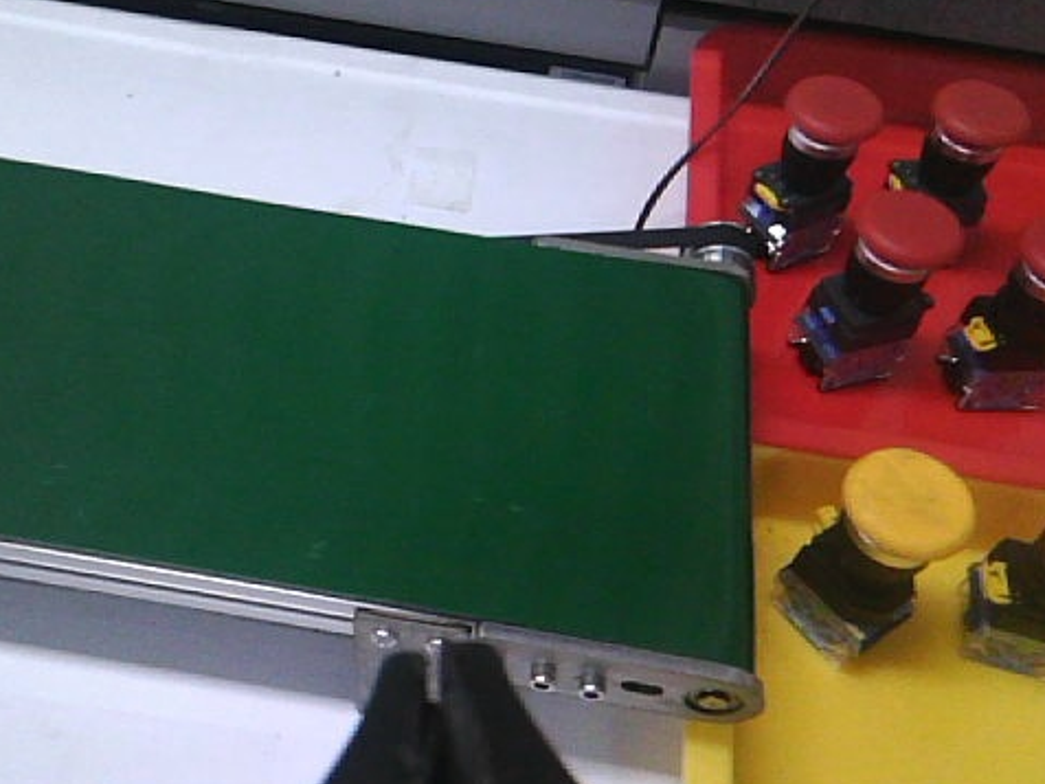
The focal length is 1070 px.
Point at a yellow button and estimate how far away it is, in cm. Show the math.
Location: (907, 506)
Opposite edges: (886, 449), (930, 559)
Size in pixels = √((930 − 886)² + (559 − 449)²) = 118 px
Actual size ≈ 3.6 cm
Distance = focal length × actual size ÷ size in pixels = 1070 × 3.6 ÷ 118 = 32.6 cm
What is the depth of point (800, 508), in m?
0.397
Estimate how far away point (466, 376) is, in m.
0.346
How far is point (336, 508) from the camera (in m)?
0.314
